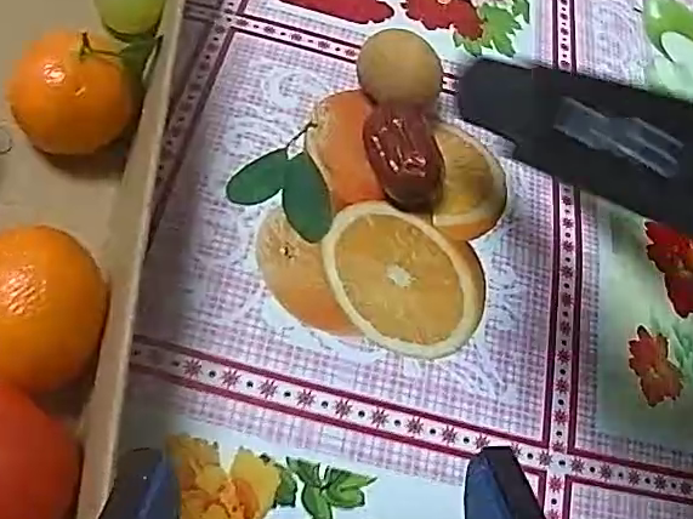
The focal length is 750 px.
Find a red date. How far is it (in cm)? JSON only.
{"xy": [401, 147], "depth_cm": 21.0}
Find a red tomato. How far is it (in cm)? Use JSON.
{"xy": [3, 465], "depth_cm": 12.9}
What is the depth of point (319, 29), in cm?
24.7
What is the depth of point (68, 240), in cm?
15.2
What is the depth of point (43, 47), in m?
0.177
